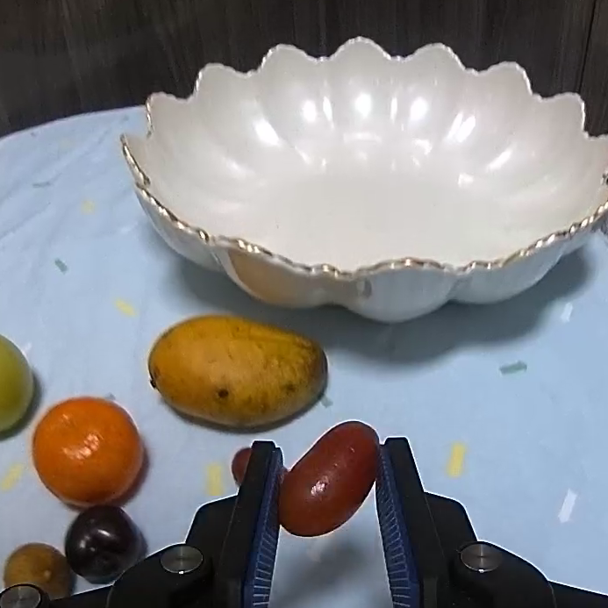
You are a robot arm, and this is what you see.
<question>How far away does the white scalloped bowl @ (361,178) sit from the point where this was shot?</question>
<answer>About 364 millimeters</answer>
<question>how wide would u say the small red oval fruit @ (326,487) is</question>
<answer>About 16 millimeters</answer>
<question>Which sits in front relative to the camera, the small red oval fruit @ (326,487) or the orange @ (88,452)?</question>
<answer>The small red oval fruit</answer>
